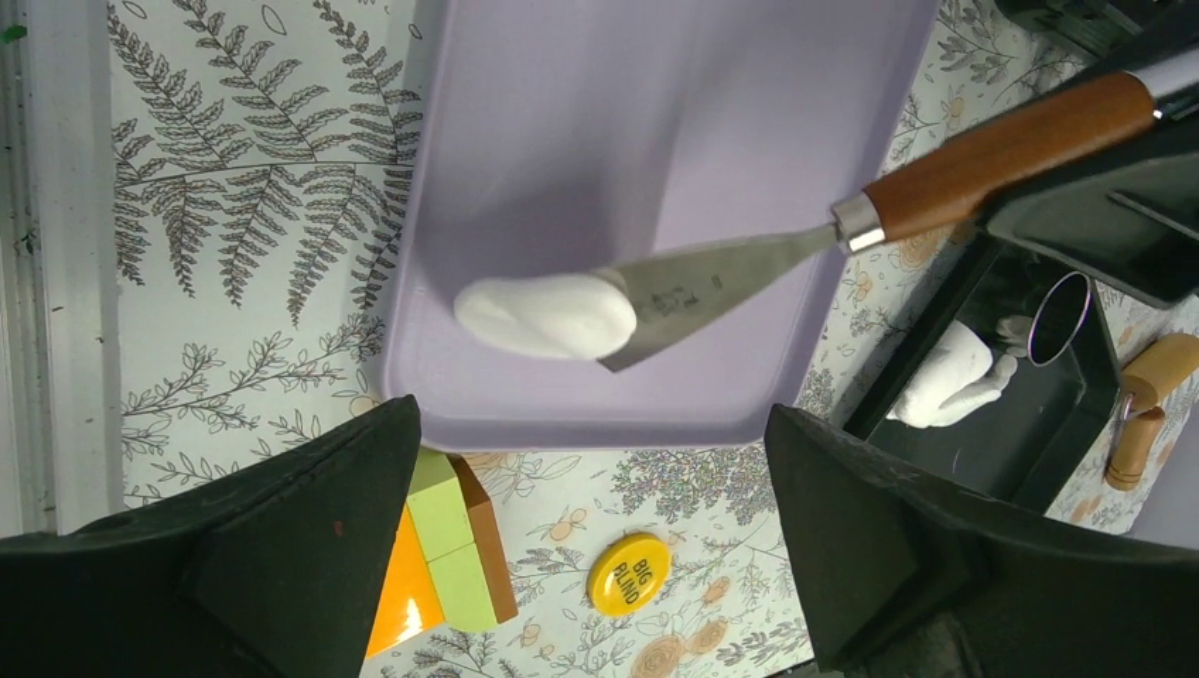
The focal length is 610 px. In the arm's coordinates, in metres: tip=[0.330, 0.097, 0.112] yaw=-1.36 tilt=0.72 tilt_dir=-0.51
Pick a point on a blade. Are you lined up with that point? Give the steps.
Blade: pixel (685, 286)
Where the gripper would land if lowered vertically: (467, 318)
Gap right in the image ≈ 0.052 m
Gap up in the image ≈ 0.020 m
Image right, in the arm's axes = (cos(yaw), sin(yaw)) = (cos(-1.36), sin(-1.36)) = (0.209, -0.978)
Image up, in the arm's axes = (-sin(yaw), cos(yaw)) = (0.978, 0.209)
Move = gap right × image right + gap up × image up = 0.052 × (0.209, -0.978) + 0.020 × (0.978, 0.209) = (0.030, -0.047) m
Target = tip + move = (0.330, 0.097) + (0.030, -0.047) = (0.360, 0.050) m
Length of the move = √(0.030² + (-0.047)²) = 0.056 m
Lined up (within 0.02 m)? 0.056 ≥ 0.02, so no
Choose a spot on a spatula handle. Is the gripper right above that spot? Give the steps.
Spatula handle: pixel (1080, 120)
Where the gripper would land if lowered vertically: (467, 318)
Gap right in the image ≈ 0.146 m
Gap up in the image ≈ 0.070 m
Image right, in the arm's axes = (cos(yaw), sin(yaw)) = (cos(-1.36), sin(-1.36)) = (0.209, -0.978)
Image up, in the arm's axes = (-sin(yaw), cos(yaw)) = (0.978, 0.209)
Move = gap right × image right + gap up × image up = 0.146 × (0.209, -0.978) + 0.070 × (0.978, 0.209) = (0.099, -0.128) m
Target = tip + move = (0.330, 0.097) + (0.099, -0.128) = (0.429, -0.031) m
Length of the move = √(0.099² + (-0.128)²) = 0.162 m
Lined up (within 0.02 m)? 0.162 ≥ 0.02, so no
